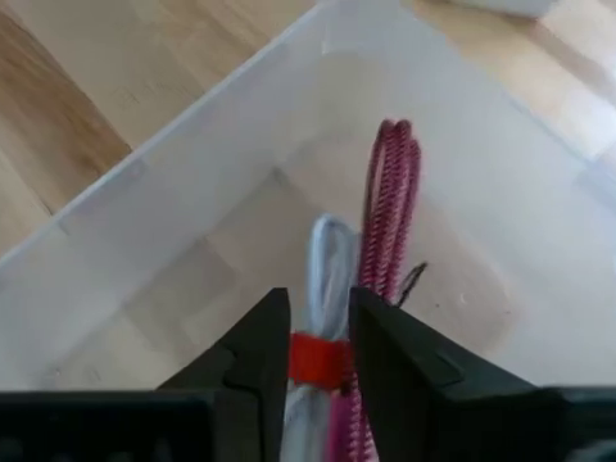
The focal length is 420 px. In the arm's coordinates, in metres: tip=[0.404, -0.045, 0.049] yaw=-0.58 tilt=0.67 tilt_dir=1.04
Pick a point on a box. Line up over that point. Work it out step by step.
Box: pixel (123, 218)
Spot straight below the gripper: (316, 323)
Error right in the picture ≈ -0.081 m
Error up in the picture ≈ 0.044 m
Picture right, in the arm's axes = (cos(yaw), sin(yaw)) = (cos(-0.58), sin(-0.58)) = (0.836, -0.548)
Picture up, in the arm's axes = (-sin(yaw), cos(yaw)) = (0.548, 0.836)
Move = error right * picture right + error up * picture up = -0.081 * (0.836, -0.548) + 0.044 * (0.548, 0.836) = (-0.044, 0.081) m
New position = tip + move = (0.404, -0.045) + (-0.044, 0.081) = (0.360, 0.036) m
Distance to move = sqrt((-0.044)^2 + 0.081^2) = 0.092 m
Lined up before moving (within 0.02 m)? 0.092 >= 0.02, so no
